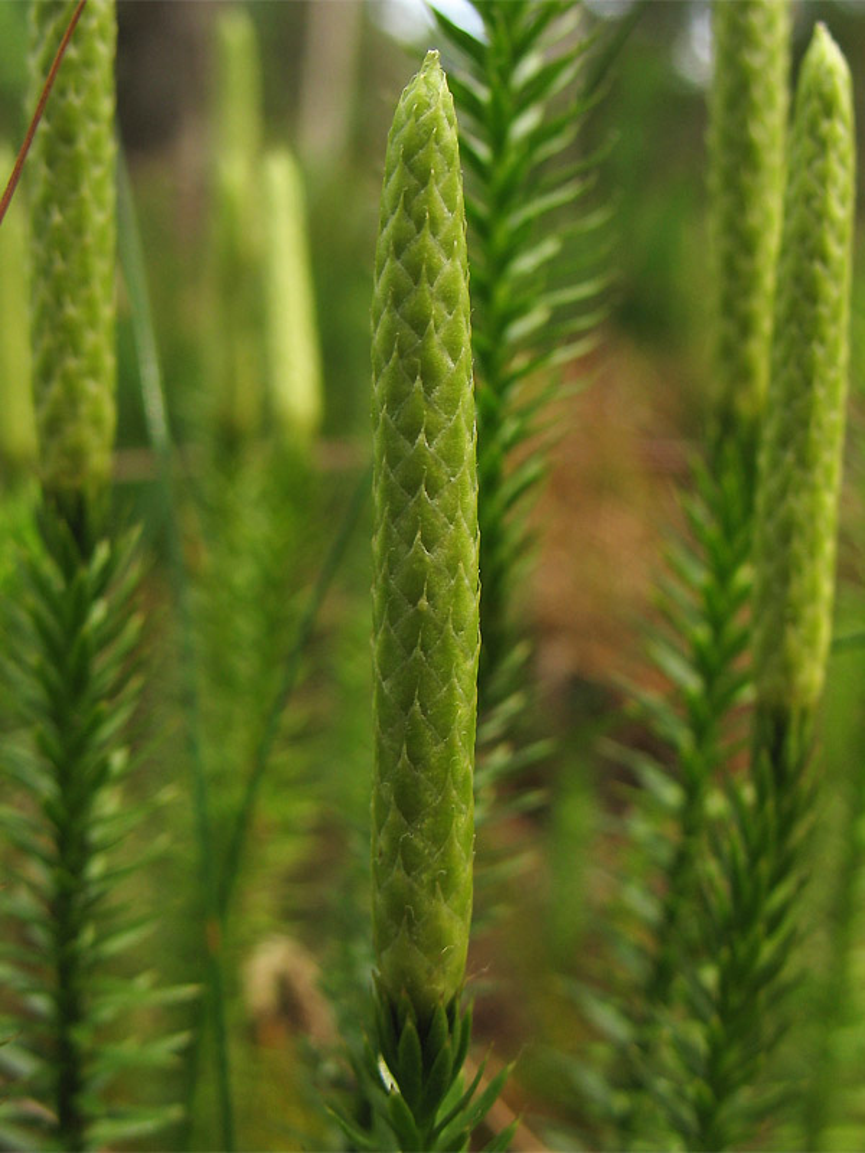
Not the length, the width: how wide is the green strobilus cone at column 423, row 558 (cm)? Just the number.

0.3

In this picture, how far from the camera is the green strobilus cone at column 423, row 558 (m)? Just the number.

0.057

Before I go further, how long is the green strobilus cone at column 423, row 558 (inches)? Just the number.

1.3

